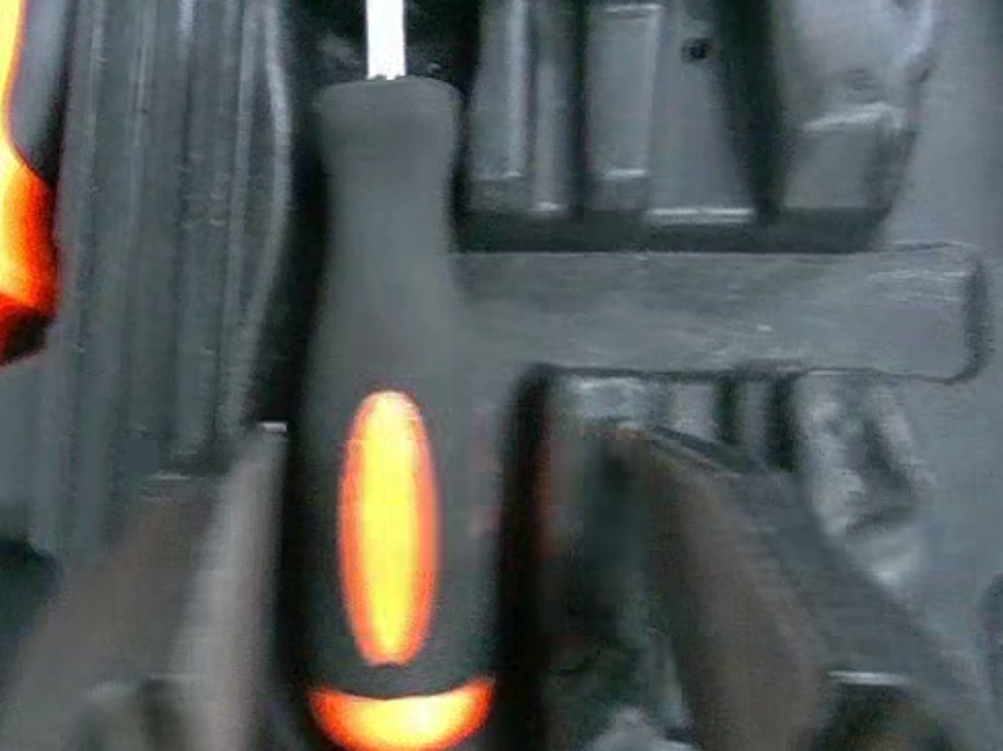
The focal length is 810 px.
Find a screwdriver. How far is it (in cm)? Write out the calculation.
Location: (381, 528)
Edge pixels: (312, 342), (463, 333)
Span in pixels = sqrt((463 - 312)^2 + (342 - 333)^2) = 151 px
Real span: about 1.8 cm
Distance from the camera = focal length * real span / span in pixels = 810 * 1.8 / 151 = 9.7 cm
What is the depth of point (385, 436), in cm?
9.2
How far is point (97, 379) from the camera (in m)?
0.095
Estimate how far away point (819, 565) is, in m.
0.069
